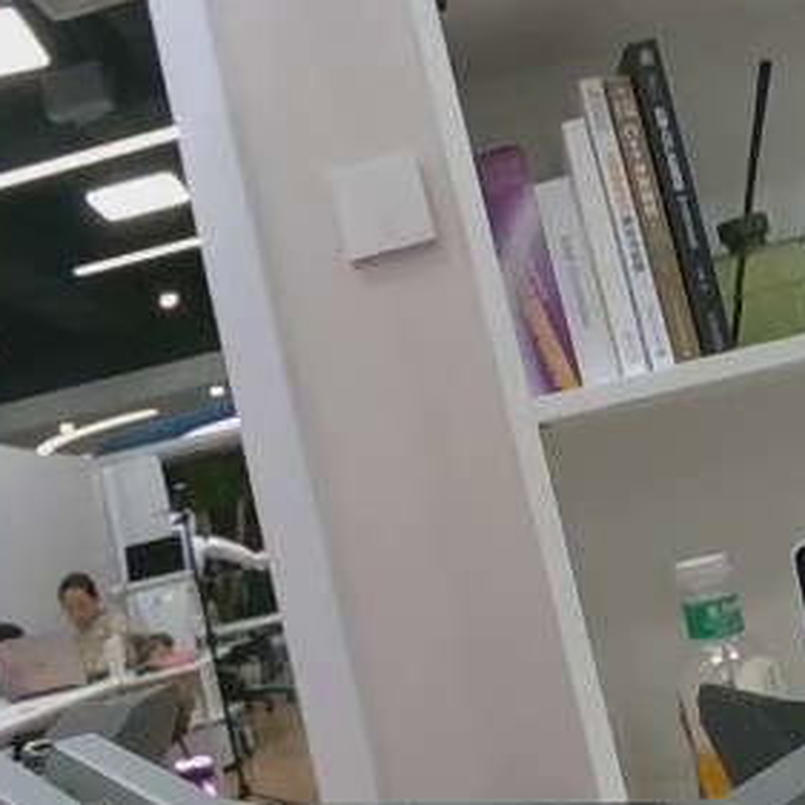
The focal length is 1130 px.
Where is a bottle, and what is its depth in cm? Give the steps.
Position in the image: (726, 660)
Edge pixels: (684, 677), (778, 673)
Span in pixels = sqrt((778 - 684)^2 + (677 - 673)^2) = 94 px
True span: about 6.6 cm
Depth = focal length * true span / span in pixels = 1130 * 6.6 / 94 = 79.3 cm
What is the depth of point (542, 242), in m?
0.883
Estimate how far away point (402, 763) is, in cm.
106.8
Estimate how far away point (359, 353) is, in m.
1.091
